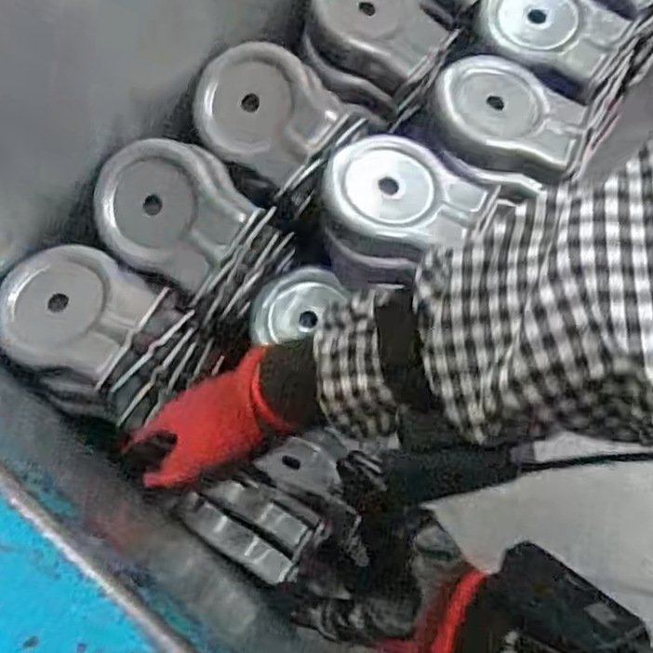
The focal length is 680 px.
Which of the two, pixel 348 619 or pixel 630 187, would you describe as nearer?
pixel 630 187

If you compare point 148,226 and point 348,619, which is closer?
point 348,619

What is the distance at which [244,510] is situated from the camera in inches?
18.91

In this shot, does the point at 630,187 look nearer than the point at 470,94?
Yes

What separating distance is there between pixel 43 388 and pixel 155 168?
0.183m

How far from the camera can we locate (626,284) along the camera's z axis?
239 mm

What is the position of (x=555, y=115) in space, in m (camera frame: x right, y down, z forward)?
(0.182, -0.167, 0.537)

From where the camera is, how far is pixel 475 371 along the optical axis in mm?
288

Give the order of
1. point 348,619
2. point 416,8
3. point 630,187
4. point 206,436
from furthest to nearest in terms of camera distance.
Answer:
point 416,8
point 348,619
point 206,436
point 630,187

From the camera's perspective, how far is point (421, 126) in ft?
1.974

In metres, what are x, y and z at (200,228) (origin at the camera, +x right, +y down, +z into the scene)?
(-0.094, -0.073, 0.503)

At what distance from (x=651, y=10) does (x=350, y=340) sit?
453 mm

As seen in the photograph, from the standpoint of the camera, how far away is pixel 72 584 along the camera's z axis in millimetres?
177

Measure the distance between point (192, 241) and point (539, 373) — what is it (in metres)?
0.314

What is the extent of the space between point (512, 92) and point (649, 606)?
42.0cm

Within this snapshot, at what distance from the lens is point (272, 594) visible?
17.95 inches

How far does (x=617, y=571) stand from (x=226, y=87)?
495 millimetres

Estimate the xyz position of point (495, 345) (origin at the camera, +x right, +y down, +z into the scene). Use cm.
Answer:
(7.0, 0.8, 28.2)

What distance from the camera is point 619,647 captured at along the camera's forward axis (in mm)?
299

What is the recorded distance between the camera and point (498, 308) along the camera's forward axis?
282mm

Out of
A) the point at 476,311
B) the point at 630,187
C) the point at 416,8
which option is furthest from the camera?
the point at 416,8

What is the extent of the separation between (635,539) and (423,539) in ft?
0.743

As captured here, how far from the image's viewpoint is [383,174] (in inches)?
20.17
